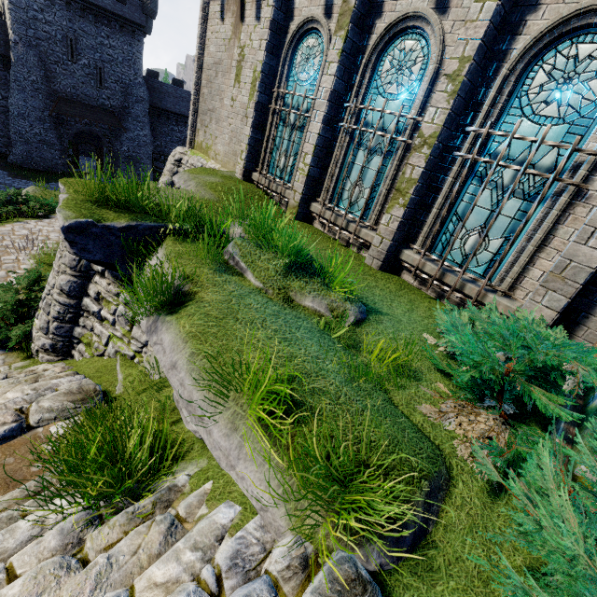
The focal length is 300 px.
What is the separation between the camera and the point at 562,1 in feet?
14.1

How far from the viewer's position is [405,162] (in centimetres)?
627

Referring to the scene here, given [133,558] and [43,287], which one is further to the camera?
[43,287]

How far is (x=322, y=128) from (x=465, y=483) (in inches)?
294

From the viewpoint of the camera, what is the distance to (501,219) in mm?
5230

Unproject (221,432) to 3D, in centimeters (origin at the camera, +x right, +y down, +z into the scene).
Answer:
(-72, 126, 281)

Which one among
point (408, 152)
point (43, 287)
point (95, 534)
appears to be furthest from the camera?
point (43, 287)

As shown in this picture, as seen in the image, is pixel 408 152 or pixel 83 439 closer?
pixel 83 439

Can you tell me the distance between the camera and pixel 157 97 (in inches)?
1329

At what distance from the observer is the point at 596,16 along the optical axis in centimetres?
408

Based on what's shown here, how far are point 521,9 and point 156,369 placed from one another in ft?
26.7

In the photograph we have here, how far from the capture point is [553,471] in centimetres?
209

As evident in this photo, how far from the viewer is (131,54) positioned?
1158 inches

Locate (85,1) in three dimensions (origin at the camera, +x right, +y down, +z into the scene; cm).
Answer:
(-1822, -2540, 2552)

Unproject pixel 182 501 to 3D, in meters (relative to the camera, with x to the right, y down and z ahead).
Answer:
(-1.12, 1.95, 2.87)

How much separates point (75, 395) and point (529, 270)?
7.57 m

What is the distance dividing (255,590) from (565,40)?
7497 mm

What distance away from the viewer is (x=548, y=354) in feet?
9.37

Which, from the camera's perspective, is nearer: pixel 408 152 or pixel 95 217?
pixel 95 217

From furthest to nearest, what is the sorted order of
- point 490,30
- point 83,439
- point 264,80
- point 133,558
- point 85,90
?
point 85,90 → point 264,80 → point 490,30 → point 83,439 → point 133,558

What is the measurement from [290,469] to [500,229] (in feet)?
17.4

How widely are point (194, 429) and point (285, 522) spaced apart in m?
1.54

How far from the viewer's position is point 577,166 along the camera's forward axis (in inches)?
173
